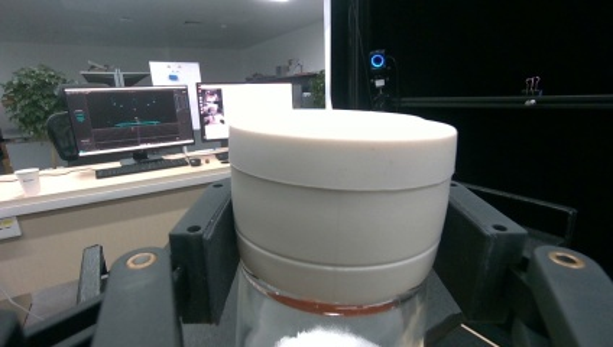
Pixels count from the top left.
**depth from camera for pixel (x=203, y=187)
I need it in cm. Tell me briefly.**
Close to 151.9 centimeters.

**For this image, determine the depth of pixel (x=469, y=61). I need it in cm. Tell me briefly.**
Estimated at 107.8 centimeters.

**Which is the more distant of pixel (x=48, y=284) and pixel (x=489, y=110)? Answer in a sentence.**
I'd go with pixel (x=48, y=284).

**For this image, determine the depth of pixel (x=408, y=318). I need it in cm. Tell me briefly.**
Roughly 7.6 centimeters from the viewpoint.

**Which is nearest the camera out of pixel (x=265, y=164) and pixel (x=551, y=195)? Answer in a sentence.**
Pixel (x=265, y=164) is closer to the camera.

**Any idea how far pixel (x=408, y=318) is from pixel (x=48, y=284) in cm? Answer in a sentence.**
The distance is about 168.2 centimeters.

